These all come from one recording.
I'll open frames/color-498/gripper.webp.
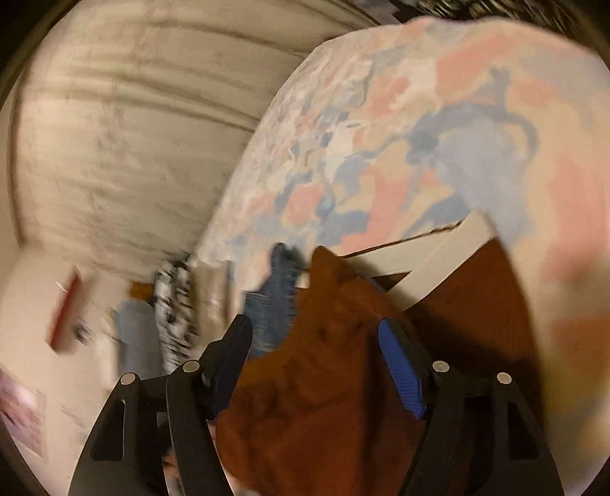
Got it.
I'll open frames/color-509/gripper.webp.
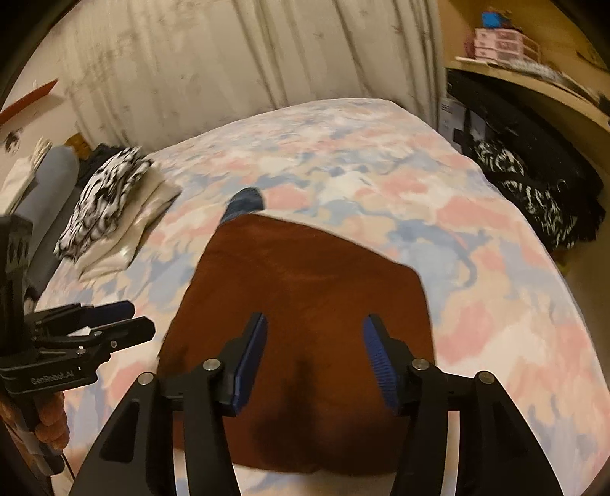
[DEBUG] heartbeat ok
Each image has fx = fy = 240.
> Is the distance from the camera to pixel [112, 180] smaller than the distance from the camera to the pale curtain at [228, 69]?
Yes.
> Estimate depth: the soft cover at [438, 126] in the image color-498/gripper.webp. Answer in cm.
Approximately 22.7 centimeters.
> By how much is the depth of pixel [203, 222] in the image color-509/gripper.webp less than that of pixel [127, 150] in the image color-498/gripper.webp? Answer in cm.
60.4 centimeters.
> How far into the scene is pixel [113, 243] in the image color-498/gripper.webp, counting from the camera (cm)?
Approximately 161.3 centimeters.
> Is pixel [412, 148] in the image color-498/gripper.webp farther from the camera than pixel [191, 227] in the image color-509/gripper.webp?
No.
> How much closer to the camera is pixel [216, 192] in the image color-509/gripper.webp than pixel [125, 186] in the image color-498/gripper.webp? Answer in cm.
71.5 centimeters.
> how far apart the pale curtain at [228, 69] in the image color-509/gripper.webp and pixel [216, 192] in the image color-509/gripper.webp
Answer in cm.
Approximately 115.7 centimeters.
